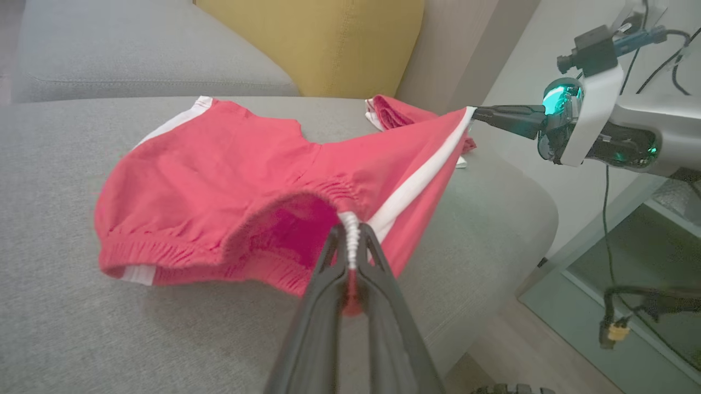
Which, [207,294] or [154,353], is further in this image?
[207,294]

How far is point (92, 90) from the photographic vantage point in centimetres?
44.4

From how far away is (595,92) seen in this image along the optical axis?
228 mm

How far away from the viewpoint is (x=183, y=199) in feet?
0.720

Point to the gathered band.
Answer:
(350, 229)

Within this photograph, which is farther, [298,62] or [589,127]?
[298,62]

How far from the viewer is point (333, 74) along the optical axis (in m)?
0.707

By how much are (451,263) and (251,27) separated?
3.326 ft

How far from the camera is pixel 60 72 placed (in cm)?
42.4

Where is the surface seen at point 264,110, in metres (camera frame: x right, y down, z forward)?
(-0.134, -0.154, 0.418)

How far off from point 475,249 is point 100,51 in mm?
738

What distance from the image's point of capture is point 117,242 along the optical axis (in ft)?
0.527

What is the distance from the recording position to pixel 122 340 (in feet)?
0.514

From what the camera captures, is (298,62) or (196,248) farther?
(298,62)

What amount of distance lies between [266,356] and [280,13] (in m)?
0.908

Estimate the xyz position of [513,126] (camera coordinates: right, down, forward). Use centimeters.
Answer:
(18.6, -9.4, 30.0)

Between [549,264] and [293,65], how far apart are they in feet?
3.453

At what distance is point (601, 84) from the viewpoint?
22.6 centimetres
